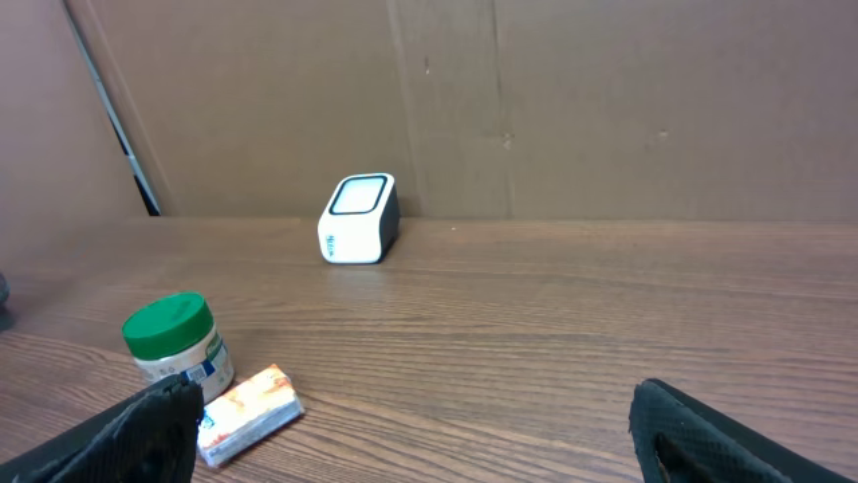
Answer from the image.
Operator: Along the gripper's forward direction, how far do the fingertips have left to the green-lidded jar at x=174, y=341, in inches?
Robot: roughly 8.1in
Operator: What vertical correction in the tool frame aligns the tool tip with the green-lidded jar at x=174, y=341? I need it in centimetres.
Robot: down by 14.4cm
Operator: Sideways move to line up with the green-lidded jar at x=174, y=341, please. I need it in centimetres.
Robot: left by 20.0cm
